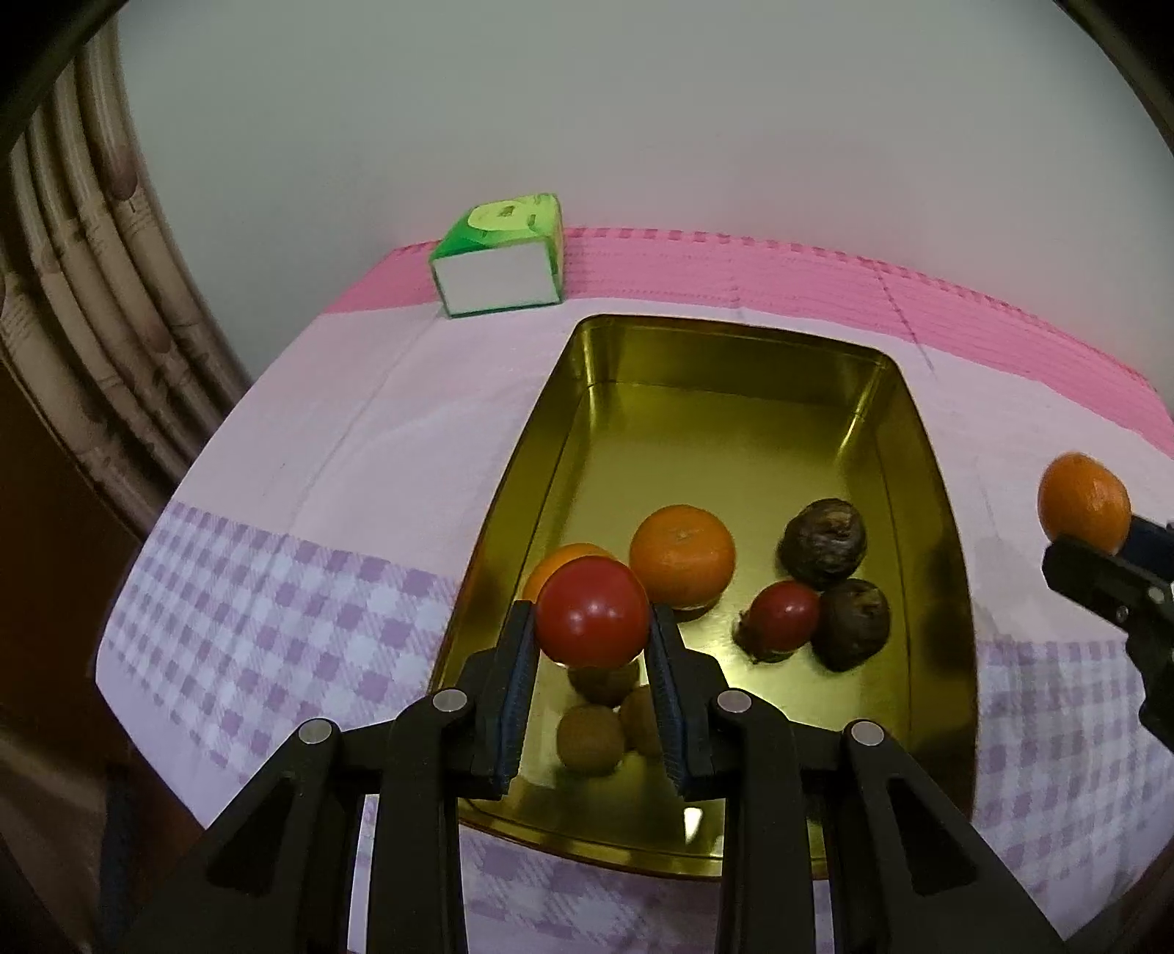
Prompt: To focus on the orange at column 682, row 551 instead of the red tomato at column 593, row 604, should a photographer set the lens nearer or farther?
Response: Farther.

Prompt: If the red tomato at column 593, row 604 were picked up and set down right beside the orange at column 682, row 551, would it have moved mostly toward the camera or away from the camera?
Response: Away from the camera.

